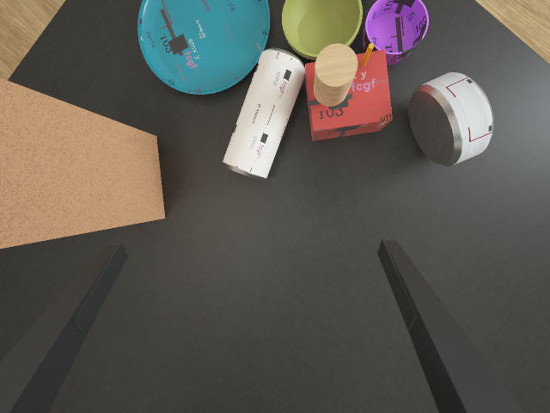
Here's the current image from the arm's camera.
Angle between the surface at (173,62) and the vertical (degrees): 90°
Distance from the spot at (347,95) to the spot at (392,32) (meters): 0.11 m
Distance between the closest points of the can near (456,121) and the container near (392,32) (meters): 0.04 m
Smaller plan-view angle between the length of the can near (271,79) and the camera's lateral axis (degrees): 69°
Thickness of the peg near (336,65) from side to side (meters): 0.03 m
